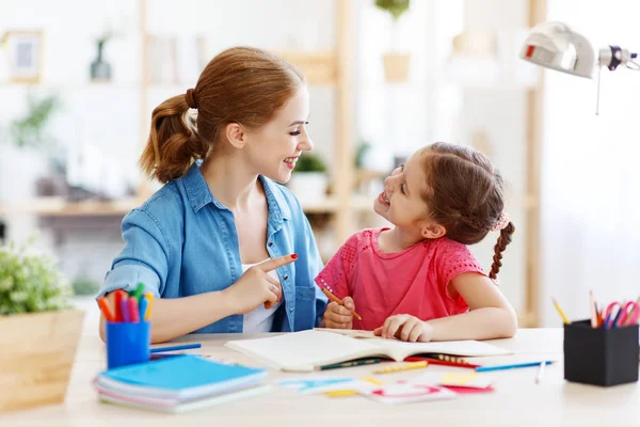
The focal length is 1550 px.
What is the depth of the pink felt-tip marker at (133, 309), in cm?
255.7
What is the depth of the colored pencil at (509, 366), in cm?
270.6
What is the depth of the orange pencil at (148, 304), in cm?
258.1
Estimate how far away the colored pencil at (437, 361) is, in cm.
272.8
